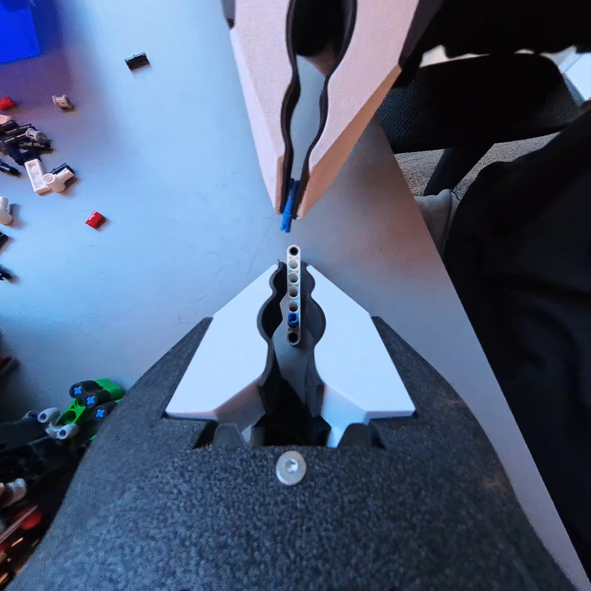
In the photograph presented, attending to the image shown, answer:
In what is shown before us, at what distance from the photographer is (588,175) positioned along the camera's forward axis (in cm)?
18.0

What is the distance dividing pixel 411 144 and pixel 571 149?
0.381 feet

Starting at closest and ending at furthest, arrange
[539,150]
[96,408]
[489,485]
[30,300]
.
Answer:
1. [489,485]
2. [96,408]
3. [30,300]
4. [539,150]

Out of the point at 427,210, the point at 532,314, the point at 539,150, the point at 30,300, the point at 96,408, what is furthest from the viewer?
the point at 427,210

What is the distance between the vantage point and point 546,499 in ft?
0.419

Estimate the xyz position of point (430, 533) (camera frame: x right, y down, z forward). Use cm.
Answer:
(2.3, 4.0, 4.2)

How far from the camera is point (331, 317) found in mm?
97

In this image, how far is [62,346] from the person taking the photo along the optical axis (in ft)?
0.452

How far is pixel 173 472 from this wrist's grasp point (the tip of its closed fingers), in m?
0.117

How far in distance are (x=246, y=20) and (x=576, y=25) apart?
27.9cm

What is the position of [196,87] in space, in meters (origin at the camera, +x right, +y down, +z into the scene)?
(-0.074, -0.155, 0.185)

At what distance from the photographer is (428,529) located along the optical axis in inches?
1.65

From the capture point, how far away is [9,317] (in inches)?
5.53

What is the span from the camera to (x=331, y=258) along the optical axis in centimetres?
15.6

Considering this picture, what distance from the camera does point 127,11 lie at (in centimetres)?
20.1

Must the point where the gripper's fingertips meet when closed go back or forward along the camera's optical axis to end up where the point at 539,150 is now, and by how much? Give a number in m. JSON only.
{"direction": "forward", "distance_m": 0.073}

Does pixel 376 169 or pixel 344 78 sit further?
pixel 376 169

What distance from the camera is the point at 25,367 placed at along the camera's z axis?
0.441ft

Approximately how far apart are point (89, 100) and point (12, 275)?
5.27 inches

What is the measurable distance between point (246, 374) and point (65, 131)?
22.2 cm

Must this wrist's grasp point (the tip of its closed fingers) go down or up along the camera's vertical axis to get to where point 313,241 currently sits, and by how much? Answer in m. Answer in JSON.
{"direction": "up", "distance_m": 0.020}

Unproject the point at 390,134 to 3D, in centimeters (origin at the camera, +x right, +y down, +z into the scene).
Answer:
(9.0, -15.3, 23.5)

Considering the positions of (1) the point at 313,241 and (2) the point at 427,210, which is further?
(2) the point at 427,210

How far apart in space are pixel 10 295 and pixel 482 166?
1.362 metres

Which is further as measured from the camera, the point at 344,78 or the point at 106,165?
the point at 106,165

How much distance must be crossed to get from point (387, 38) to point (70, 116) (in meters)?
0.214

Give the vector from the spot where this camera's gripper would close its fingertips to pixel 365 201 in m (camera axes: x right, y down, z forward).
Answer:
(0.047, -0.049, 0.014)
